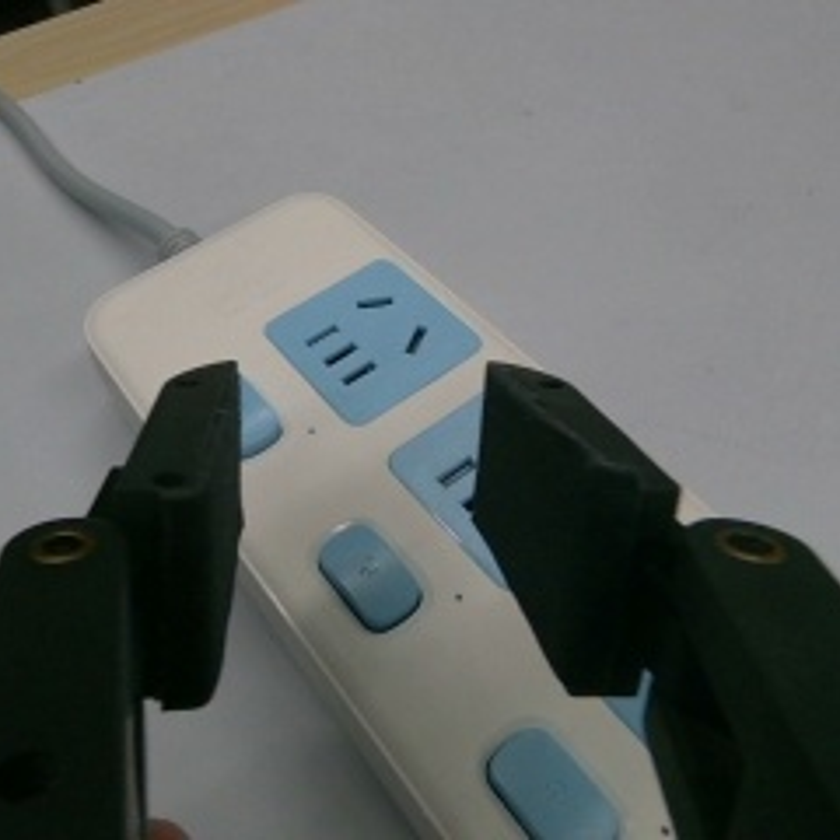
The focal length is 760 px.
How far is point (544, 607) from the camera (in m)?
0.086
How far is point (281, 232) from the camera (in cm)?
17.8
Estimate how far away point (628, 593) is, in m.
0.078
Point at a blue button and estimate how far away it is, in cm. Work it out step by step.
Location: (365, 572)
Endpoints: (337, 533), (400, 617)
Apparent span = sqrt((400 - 337)**2 + (617 - 533)**2) = 105 px
True span ~ 1.8 cm
Depth = focal length * true span / apparent span = 760 * 1.8 / 105 = 13.0 cm
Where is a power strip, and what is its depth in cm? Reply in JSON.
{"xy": [295, 295], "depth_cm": 16.5}
